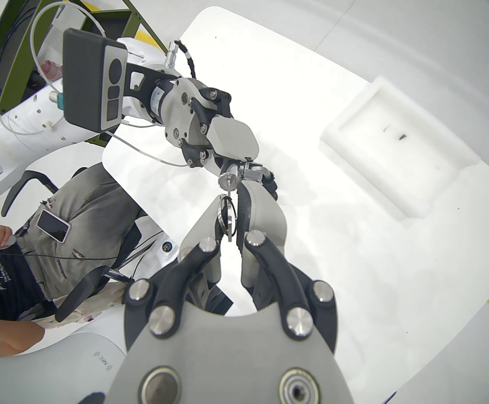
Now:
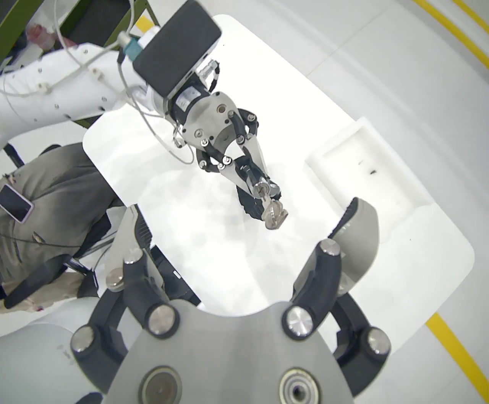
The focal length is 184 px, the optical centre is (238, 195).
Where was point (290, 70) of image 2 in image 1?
[288, 44]
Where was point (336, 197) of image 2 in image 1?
[361, 171]
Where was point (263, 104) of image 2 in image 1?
[264, 87]
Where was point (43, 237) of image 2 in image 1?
[82, 253]
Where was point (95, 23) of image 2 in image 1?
hidden
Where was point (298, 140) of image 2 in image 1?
[308, 117]
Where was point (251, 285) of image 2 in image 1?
hidden
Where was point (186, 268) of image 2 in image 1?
hidden
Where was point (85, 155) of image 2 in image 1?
[106, 172]
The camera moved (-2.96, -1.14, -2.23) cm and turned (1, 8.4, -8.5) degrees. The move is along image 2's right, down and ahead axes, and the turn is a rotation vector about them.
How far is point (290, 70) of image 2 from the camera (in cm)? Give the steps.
In image 1: (288, 44)
Lens distortion: too large to triangulate
Depth ≈ 48.3 cm
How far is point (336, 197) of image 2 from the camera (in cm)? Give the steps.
In image 1: (361, 171)
Lens distortion: too large to triangulate
Depth ≈ 44.0 cm
